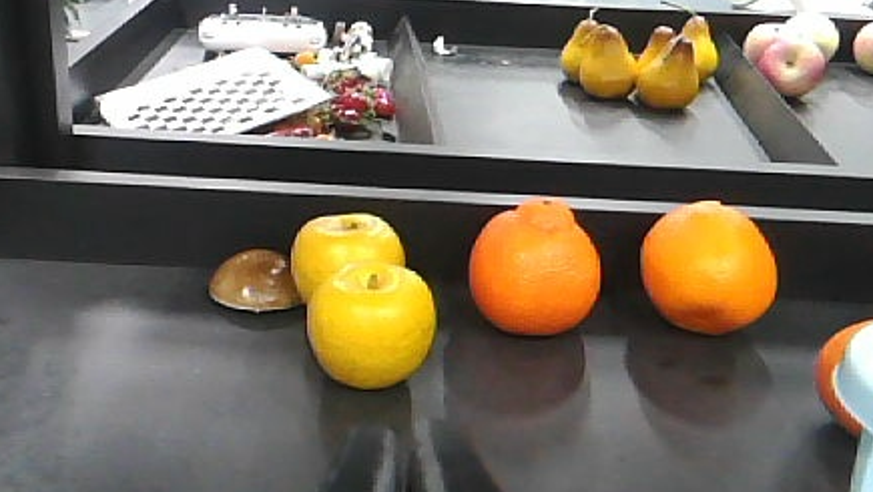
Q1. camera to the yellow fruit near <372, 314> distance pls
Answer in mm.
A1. Approximately 620 millimetres.

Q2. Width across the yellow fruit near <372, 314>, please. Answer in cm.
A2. Probably around 8.2 centimetres.

